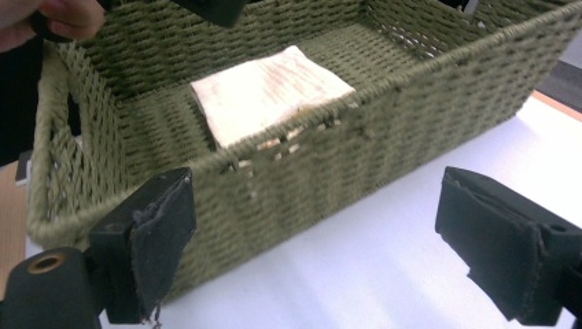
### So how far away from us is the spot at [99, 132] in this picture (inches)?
9.9 inches

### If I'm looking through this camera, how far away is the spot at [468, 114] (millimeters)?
240 millimeters

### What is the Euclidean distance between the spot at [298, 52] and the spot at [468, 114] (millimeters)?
199 millimeters

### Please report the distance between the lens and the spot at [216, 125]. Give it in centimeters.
28.4 centimeters

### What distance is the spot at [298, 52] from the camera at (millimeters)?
354 millimeters

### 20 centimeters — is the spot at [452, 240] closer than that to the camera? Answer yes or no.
Yes

